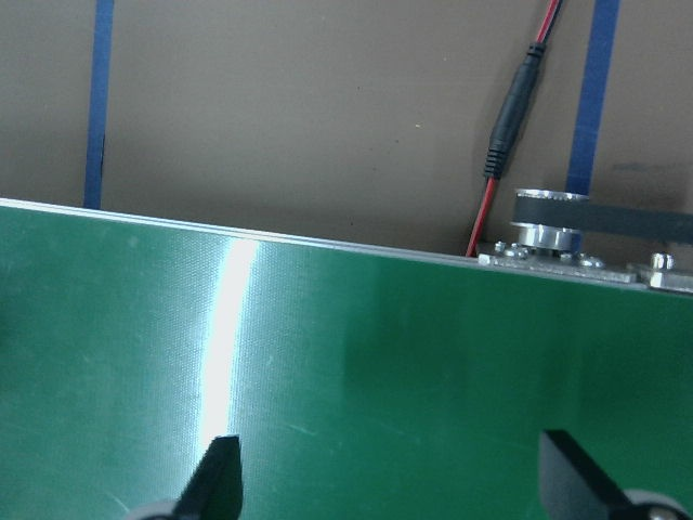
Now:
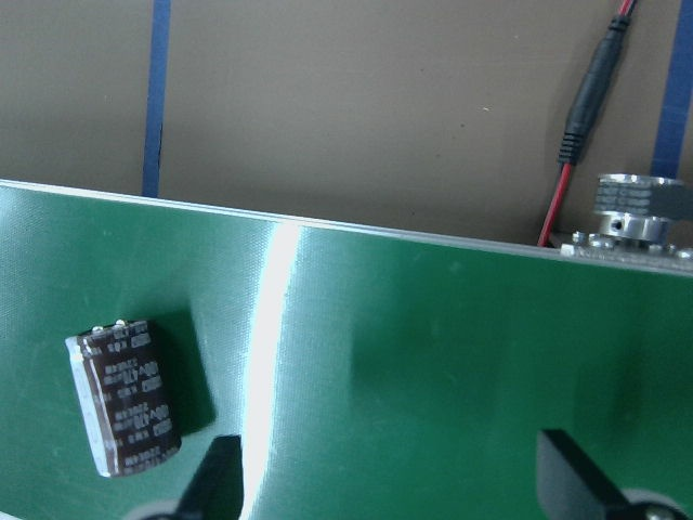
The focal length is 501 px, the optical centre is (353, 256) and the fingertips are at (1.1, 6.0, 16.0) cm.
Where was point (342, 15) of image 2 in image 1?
[282, 33]
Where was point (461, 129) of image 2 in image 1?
[396, 144]
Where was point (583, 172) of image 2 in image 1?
[505, 185]
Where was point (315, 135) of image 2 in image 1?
[258, 148]
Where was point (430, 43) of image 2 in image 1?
[366, 63]
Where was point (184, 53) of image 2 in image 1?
[126, 65]
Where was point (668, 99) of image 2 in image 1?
[581, 119]
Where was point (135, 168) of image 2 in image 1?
[77, 178]
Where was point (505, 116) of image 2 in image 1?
[435, 133]
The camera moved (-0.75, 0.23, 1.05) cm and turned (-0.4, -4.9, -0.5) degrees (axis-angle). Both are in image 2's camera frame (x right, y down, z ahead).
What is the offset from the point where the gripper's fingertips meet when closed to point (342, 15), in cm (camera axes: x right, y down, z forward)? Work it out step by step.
Match in image 1: (282, 33)
Lens distortion: small
With the camera's turn undone = (282, 33) rotated by (0.4, 4.9, 0.5) degrees = (327, 30)
Parallax in x = 327 - 342 = -15 px
Pixels from centre = 327 - 353 = -26 px
Depth = (focal length · move right - pixels from centre · move ahead) / parallax = (501 · (-0.75) - (-26) · 1.05) / (-15) = (-375.75 - (-27.3)) / (-15) = -348.45 / (-15) = 23.2 cm
Right of the camera = (x - centre x) · depth / focal length = (342 - 353) · 23.2 / 501 = -0.5 cm
Down from the camera = (y - centre y) · depth / focal length = (15 - 256) · 23.2 / 501 = -11.2 cm
From the fingertips = (right, down, depth) - fingertips = (-0.5, -11.2, 23.2) - (1.1, 6.0, 16.0) = (-1.6, -17.2, 7.2) cm
Between the fingers? no
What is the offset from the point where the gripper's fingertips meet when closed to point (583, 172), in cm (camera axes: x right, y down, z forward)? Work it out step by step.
Match in image 1: (505, 185)
Lens distortion: small
With the camera's turn undone = (505, 185) rotated by (0.4, 4.9, 0.5) degrees = (554, 181)
Parallax in x = 554 - 583 = -29 px
Pixels from centre = 554 - 353 = 201 px
Depth = (focal length · move right - pixels from centre · move ahead) / parallax = (501 · (-0.75) - 201 · 1.05) / (-29) = (-375.75 - 211.05) / (-29) = -586.8 / (-29) = 20.2 cm
Right of the camera = (x - centre x) · depth / focal length = (583 - 353) · 20.2 / 501 = 9.3 cm
Down from the camera = (y - centre y) · depth / focal length = (172 - 256) · 20.2 / 501 = -3.4 cm
From the fingertips = (right, down, depth) - fingertips = (9.3, -3.4, 20.2) - (1.1, 6.0, 16.0) = (8.2, -9.4, 4.2) cm
Between the fingers? no
